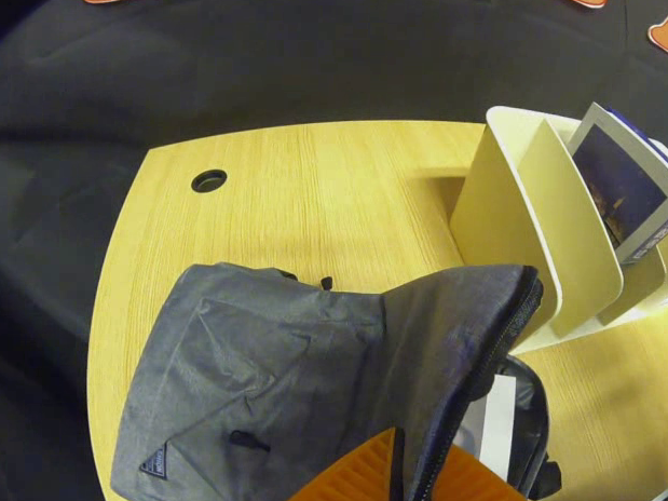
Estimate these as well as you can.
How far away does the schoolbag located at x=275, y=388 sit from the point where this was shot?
about 0.290 metres
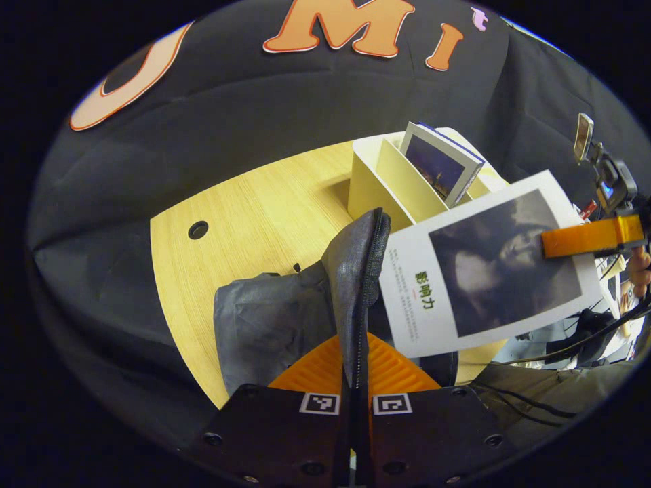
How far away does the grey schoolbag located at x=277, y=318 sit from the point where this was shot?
about 0.327 metres
